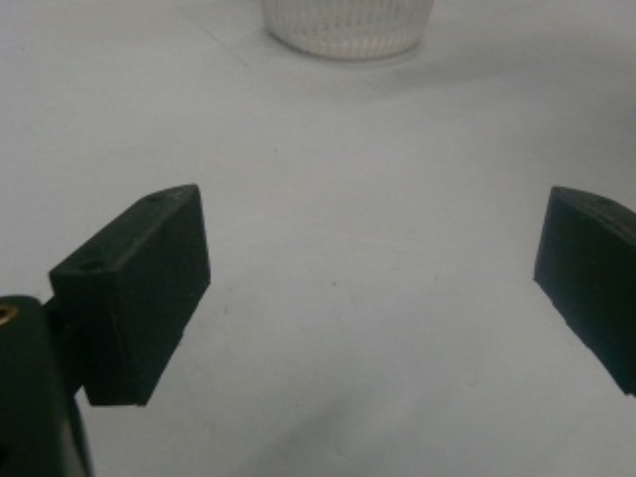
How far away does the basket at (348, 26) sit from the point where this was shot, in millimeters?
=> around 281 mm
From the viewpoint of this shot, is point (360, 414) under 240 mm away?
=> yes
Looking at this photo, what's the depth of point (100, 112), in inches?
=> around 9.3 in
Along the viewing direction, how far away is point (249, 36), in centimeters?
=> around 31.5 cm
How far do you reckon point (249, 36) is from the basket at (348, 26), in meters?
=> around 0.078 m
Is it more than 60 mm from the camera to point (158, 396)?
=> yes
